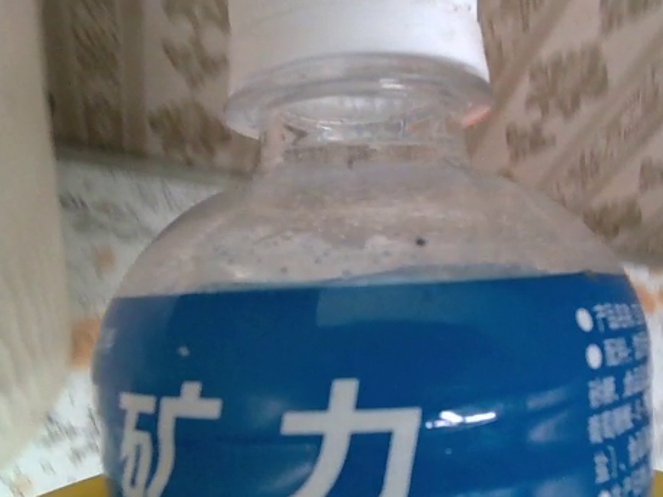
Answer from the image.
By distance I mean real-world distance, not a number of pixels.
1. distance the spot at pixel <349, 124> and the spot at pixel <294, 176>
1.1 cm
2. Out of the spot at pixel <280, 399> and the spot at pixel <487, 32>, which is closer in?
[a] the spot at pixel <280, 399> [b] the spot at pixel <487, 32>
a
3. how much further back is the spot at pixel <146, 22> compared to the spot at pixel <349, 124>
[a] 21.2 cm [b] 33.1 cm
b
4. The spot at pixel <512, 78> — depth?
[a] 196.5 cm [b] 20.5 cm [c] 43.5 cm [d] 92.5 cm
c
5. What depth does the camera see the spot at pixel <294, 176> at?
[a] 14.2 cm [b] 7.7 cm
b
6. Estimate how far from the lens the spot at pixel <379, 42> is.
[a] 14.7 cm [b] 7.7 cm [c] 4.1 cm
b
7. Checking: how far is the spot at pixel <379, 42> from the spot at pixel <280, 399>?
[a] 7.3 cm [b] 2.4 cm [c] 5.0 cm [d] 3.5 cm
c
